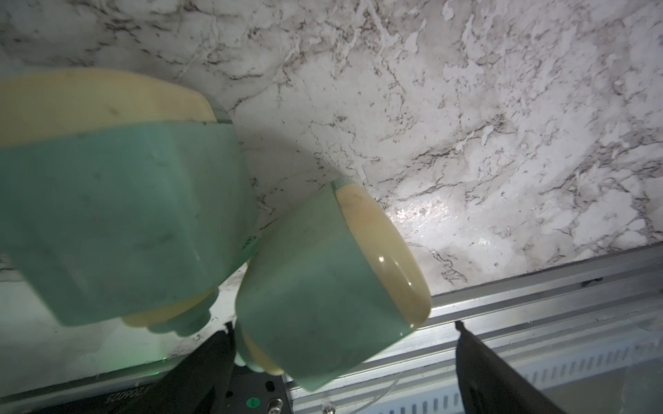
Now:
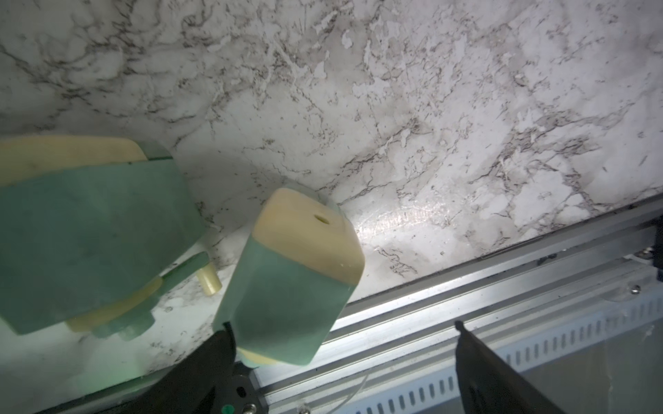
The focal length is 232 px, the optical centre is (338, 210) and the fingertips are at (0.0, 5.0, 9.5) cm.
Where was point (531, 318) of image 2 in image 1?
[567, 338]
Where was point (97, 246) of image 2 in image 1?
[178, 227]
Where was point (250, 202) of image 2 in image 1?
[308, 185]
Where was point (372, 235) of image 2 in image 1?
[431, 237]
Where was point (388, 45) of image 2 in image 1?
[491, 24]
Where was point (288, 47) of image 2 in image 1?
[381, 7]
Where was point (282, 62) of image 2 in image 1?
[372, 25]
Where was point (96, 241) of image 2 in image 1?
[177, 221]
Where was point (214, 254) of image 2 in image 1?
[260, 238]
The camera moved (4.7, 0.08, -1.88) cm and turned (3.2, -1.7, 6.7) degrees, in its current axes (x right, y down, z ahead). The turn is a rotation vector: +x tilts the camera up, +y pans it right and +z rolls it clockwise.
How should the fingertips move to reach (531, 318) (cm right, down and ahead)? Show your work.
In image 1: (567, 338)
Lens distortion: small
With the camera's turn undone = (567, 338) rotated by (-3.2, 1.7, -6.7) degrees = (604, 330)
Disparity in x = 604 - 531 = 73 px
Pixels from centre = 604 - 338 = 266 px
Depth = (focal length · move right - pixels from centre · move ahead) / disparity = (232 · 4.7 - 266 · (-1.88)) / 73 = (1090.4 - (-500.08)) / 73 = 1590.48 / 73 = 21.8 cm
Right of the camera ≈ 18.2 cm
Down from the camera ≈ 9.5 cm
Offset = (right, down, depth) - fingertips = (18.2, 9.5, 21.8) - (0.0, 5.0, 9.5) = (18.2, 4.5, 12.3) cm
Between the fingers? no
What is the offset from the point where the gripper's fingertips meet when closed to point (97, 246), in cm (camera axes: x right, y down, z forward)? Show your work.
In image 1: (178, 227)
Lens distortion: small
With the camera's turn undone = (178, 227) rotated by (-3.2, 1.7, -6.7) degrees = (191, 258)
Disparity in x = 191 - 97 = 94 px
Pixels from centre = 191 - 338 = -147 px
Depth = (focal length · move right - pixels from centre · move ahead) / disparity = (232 · 4.7 - (-147) · (-1.88)) / 94 = (1090.4 - 276.36) / 94 = 814.04 / 94 = 8.7 cm
Right of the camera = (x - centre x) · depth / focal length = (97 - 338) · 8.7 / 232 = -9.0 cm
Down from the camera = (y - centre y) · depth / focal length = (246 - 210) · 8.7 / 232 = 1.3 cm
Offset = (right, down, depth) - fingertips = (-9.0, 1.3, 8.7) - (0.0, 5.0, 9.5) = (-9.0, -3.7, -0.8) cm
Between the fingers? no
